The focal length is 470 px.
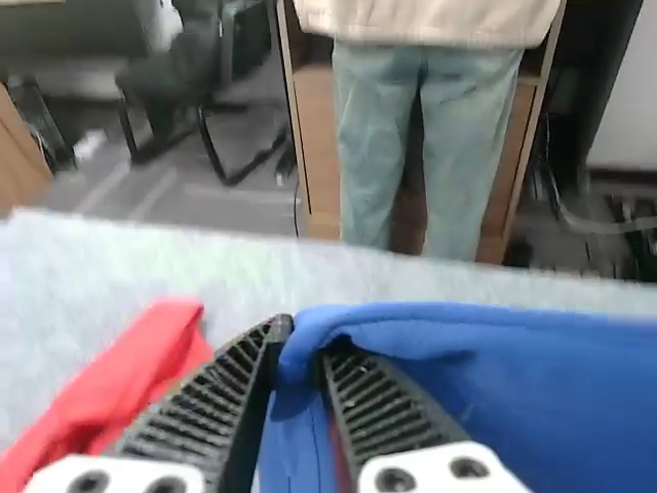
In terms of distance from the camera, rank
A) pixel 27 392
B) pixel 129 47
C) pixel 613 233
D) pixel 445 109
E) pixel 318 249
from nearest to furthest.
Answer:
pixel 27 392 < pixel 318 249 < pixel 445 109 < pixel 613 233 < pixel 129 47

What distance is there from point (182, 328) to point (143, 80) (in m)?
1.313

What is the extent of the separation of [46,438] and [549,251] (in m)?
1.275

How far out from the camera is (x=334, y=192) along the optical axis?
1.086 metres

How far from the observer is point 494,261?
1.177 meters

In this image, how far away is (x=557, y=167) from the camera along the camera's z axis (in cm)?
150.6

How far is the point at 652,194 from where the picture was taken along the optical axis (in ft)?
4.556

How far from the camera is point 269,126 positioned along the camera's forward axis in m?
1.899

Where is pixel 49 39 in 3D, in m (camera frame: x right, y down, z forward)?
(-1.004, -0.758, 1.749)

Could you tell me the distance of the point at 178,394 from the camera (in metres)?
0.093

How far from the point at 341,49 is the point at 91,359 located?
0.613 meters

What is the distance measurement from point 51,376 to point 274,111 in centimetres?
177.3

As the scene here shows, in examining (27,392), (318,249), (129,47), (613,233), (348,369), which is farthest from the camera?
(129,47)

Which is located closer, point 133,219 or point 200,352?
point 200,352

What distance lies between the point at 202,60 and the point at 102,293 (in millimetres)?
1191

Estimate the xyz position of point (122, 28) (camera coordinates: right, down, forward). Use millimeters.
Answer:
(-712, -780, 1709)

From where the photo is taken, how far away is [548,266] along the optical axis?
4.056ft

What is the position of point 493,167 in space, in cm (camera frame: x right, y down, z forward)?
(31.8, -13.5, 85.0)

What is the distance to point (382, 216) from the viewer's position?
939 millimetres

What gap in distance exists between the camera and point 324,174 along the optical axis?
1061 mm

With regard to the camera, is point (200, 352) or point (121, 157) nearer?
point (200, 352)

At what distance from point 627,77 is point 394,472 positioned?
146.6 cm

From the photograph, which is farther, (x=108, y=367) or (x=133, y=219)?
(x=133, y=219)
